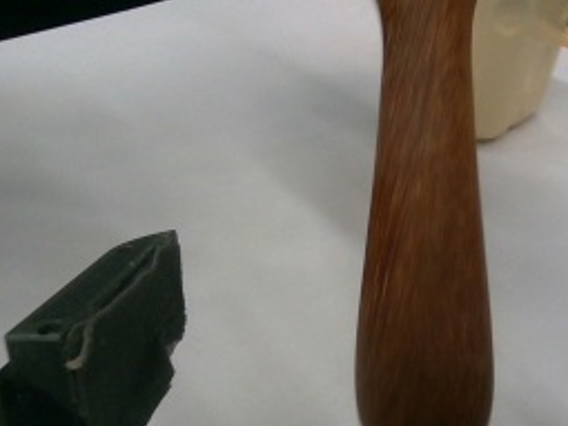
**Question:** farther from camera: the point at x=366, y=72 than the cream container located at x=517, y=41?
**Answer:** Yes

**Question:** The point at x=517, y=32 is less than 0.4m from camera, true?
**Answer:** Yes

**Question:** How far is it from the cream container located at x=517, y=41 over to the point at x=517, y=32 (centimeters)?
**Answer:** Around 0.5cm.

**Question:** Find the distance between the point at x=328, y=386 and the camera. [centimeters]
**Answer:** I'd say 19.2cm.

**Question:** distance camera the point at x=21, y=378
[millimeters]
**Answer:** The depth is 65mm.

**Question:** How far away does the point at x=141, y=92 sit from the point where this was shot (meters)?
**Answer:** Somewhere near 0.383m.

